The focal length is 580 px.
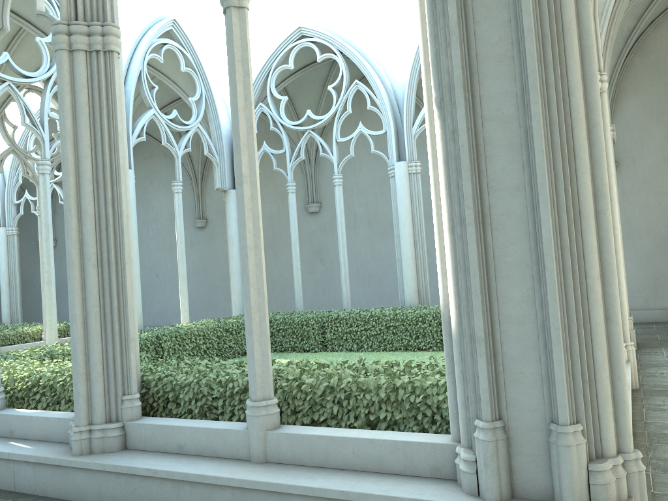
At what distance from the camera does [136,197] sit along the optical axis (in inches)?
871

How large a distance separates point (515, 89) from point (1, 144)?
68.5 feet

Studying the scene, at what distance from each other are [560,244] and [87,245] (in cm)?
381

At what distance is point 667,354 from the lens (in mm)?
9586

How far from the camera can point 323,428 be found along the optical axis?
4.23 meters

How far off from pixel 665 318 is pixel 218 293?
13.6 metres

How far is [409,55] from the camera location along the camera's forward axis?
44.5ft

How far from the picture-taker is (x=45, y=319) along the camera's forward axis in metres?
9.80

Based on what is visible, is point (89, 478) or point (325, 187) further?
point (325, 187)

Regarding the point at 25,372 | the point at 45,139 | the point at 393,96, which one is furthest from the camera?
the point at 393,96

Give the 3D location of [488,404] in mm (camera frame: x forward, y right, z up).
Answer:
(3294, 879, -879)

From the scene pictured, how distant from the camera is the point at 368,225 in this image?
1775cm

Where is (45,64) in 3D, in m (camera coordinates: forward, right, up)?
(10.10, -5.03, 3.24)

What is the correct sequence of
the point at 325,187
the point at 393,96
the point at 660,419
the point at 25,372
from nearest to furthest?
1. the point at 660,419
2. the point at 25,372
3. the point at 393,96
4. the point at 325,187

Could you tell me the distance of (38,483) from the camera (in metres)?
4.98

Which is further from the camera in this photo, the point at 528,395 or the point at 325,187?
the point at 325,187

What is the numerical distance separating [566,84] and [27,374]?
594 cm

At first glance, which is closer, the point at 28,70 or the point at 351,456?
the point at 351,456

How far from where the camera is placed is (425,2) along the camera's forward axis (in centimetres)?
379

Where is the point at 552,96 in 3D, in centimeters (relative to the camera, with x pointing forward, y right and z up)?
(322, 122, 86)

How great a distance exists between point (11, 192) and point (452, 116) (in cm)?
1915

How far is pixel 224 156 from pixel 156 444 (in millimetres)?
10349

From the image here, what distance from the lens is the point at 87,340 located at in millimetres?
4945
